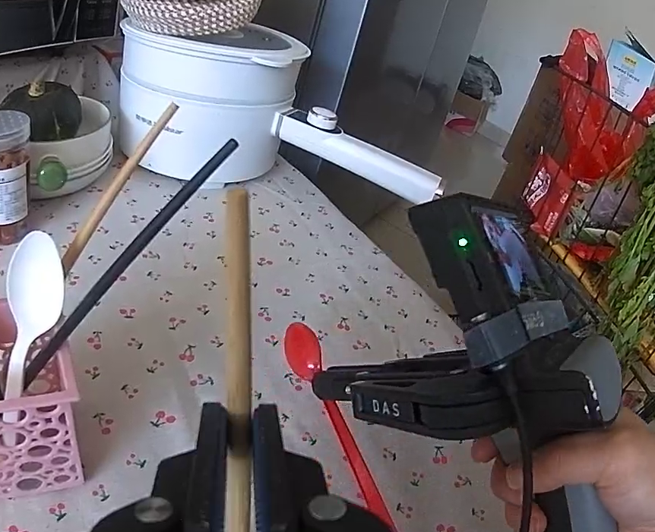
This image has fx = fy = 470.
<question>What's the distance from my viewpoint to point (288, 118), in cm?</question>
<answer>About 51 cm</answer>
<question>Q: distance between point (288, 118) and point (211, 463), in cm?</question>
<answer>About 47 cm</answer>
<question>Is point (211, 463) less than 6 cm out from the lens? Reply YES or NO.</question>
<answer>NO</answer>
